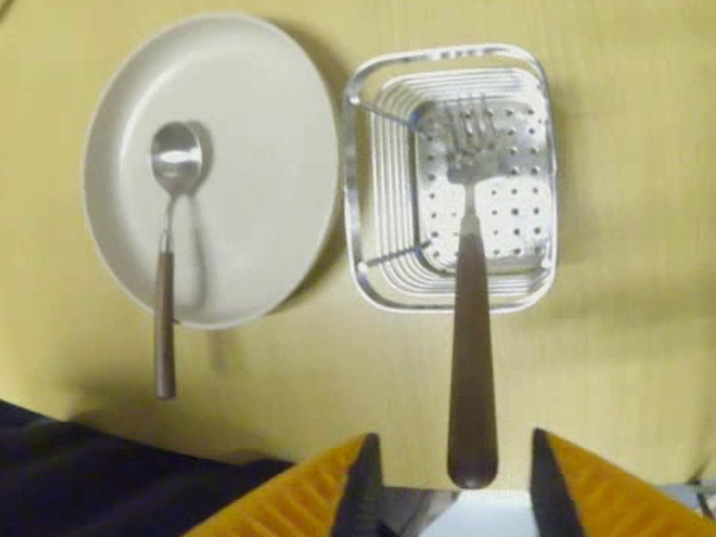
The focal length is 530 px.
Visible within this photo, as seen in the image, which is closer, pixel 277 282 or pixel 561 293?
pixel 561 293

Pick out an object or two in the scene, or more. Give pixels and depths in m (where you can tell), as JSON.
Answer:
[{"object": "spoon", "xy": [168, 245], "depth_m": 0.326}, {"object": "plate", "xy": [265, 131], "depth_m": 0.315}, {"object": "wire cutlery holder", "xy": [367, 180]}]

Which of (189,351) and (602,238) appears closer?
(602,238)

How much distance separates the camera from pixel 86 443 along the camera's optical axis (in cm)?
38.9

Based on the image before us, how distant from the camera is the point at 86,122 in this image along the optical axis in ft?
1.268

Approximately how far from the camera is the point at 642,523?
0.277 ft

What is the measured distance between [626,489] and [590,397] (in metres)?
0.186

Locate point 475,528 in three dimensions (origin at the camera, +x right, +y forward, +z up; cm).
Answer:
(22.6, 101.3, -65.7)

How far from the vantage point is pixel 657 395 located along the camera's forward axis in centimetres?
25.5

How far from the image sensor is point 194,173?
0.334 metres

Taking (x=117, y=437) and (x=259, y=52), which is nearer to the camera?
(x=259, y=52)

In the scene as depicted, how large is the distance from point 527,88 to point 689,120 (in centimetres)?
9.2

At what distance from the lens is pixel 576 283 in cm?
26.5

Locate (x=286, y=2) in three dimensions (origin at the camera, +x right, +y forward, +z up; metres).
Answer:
(-0.056, 0.306, 0.197)

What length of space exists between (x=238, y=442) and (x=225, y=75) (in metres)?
0.289

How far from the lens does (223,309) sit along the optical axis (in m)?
0.336

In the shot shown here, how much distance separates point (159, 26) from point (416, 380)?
34.6 cm

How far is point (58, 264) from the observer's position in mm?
416
